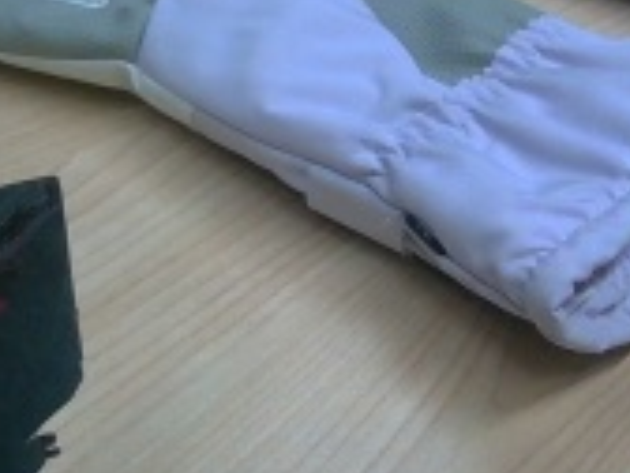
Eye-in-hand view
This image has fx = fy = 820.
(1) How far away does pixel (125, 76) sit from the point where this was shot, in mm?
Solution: 225 mm
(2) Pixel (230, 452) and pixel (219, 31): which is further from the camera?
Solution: pixel (219, 31)
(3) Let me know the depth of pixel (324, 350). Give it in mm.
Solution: 171 mm
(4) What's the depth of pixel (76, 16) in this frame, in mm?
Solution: 235 mm
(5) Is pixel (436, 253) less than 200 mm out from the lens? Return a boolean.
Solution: true
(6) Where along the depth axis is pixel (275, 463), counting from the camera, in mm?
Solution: 151 mm
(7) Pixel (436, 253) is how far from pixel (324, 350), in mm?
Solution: 31 mm
